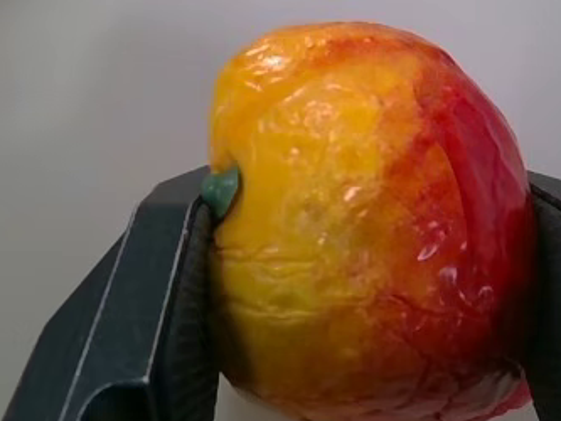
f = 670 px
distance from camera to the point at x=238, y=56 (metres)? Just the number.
0.089
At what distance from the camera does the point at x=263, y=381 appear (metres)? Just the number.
0.076
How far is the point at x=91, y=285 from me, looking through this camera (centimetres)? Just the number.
6.9
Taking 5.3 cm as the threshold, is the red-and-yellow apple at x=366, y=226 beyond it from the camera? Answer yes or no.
Yes.
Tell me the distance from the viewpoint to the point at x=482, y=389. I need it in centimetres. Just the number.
7.9
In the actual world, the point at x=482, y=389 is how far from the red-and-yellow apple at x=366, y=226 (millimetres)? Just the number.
25
